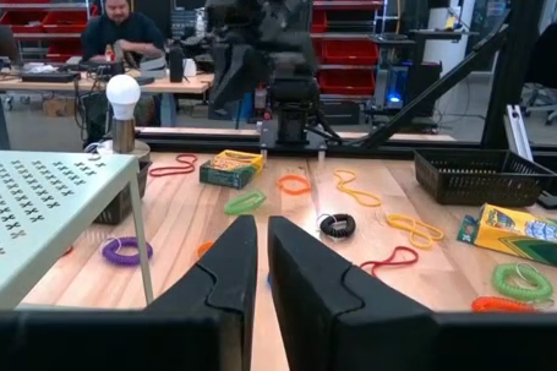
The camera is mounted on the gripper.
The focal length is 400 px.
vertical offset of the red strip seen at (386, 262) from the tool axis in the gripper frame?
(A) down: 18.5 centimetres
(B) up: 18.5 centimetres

A

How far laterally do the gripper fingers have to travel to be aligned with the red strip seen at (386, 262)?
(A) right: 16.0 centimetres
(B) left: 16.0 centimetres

A

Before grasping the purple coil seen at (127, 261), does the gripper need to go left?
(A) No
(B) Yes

B

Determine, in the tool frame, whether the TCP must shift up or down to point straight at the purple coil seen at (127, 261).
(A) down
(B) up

A

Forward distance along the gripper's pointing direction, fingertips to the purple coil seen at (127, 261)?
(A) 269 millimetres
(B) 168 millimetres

A

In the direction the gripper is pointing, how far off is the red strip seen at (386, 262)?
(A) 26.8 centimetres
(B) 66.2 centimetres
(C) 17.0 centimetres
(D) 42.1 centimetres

A

